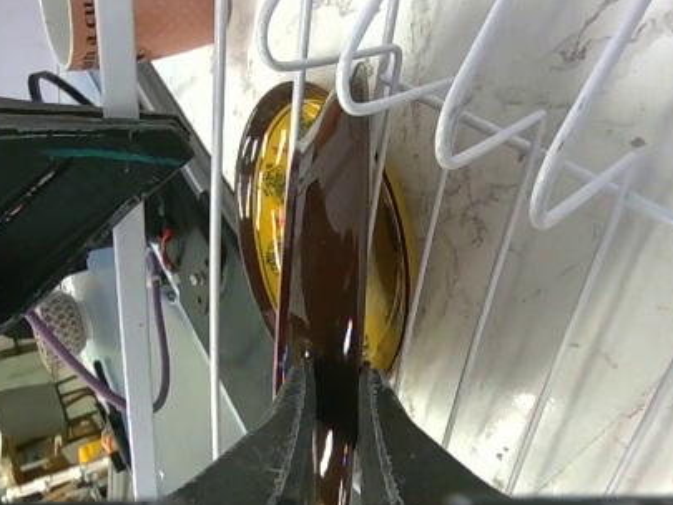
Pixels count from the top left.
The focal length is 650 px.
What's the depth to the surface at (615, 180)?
18.8 centimeters.
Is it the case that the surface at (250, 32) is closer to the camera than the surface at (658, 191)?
No.
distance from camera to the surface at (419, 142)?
25.7 centimeters.
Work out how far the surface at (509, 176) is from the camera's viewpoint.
22.2 centimeters.
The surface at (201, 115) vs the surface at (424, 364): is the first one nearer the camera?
No.
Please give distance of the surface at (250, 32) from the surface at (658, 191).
24.4 centimeters.
